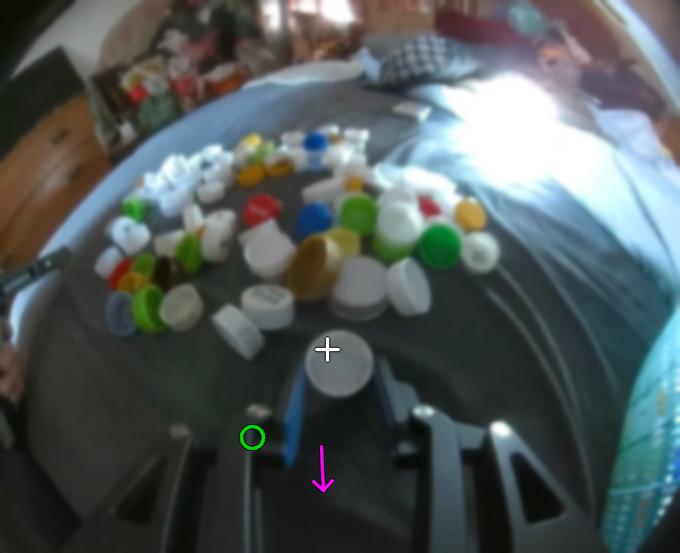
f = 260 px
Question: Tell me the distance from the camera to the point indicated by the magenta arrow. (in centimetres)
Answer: Approximately 9.2 centimeters

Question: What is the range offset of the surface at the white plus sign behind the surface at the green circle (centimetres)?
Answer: Approximately 5.0 centimeters

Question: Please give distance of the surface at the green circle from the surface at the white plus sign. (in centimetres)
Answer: Approximately 5.6 centimeters

